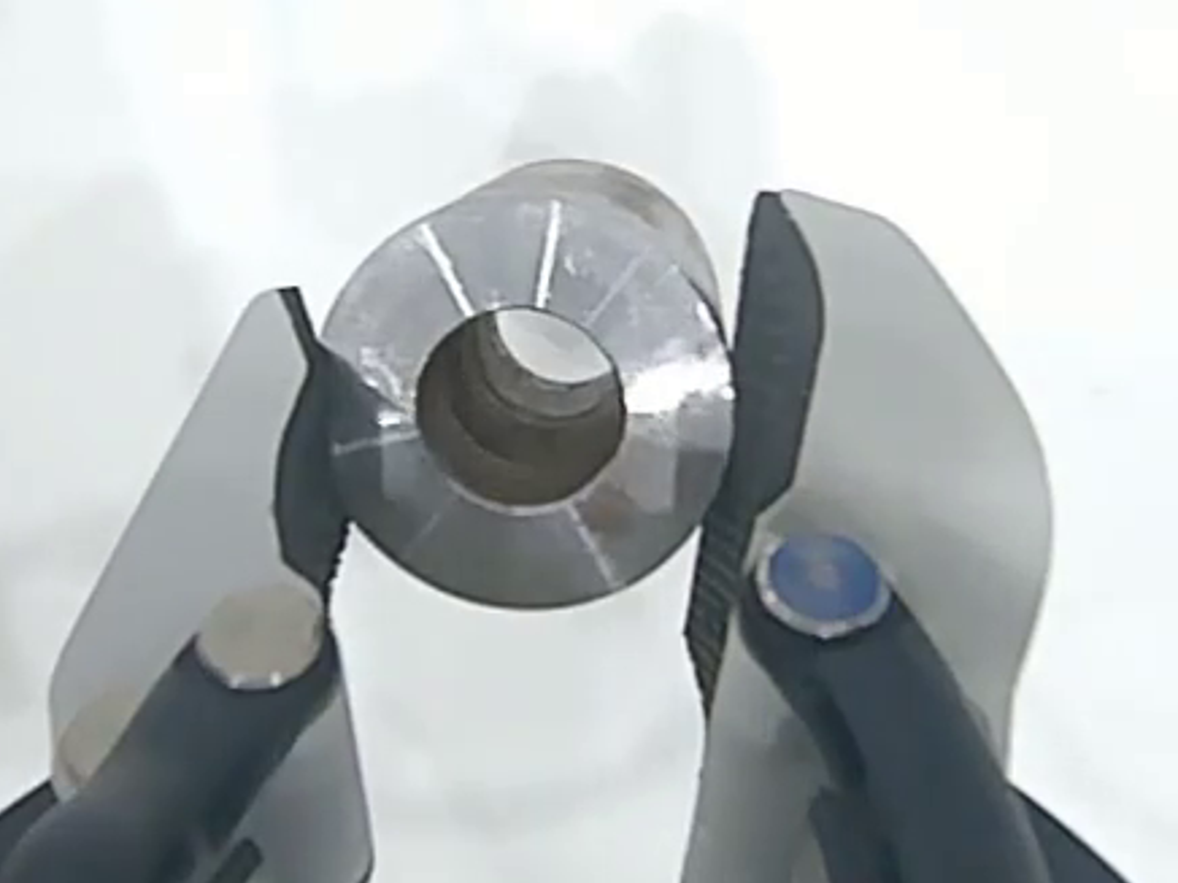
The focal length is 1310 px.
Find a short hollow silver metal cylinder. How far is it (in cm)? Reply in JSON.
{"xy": [436, 338], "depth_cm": 11.5}
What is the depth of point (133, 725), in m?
0.083
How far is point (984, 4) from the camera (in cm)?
17.2
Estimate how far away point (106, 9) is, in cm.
18.3
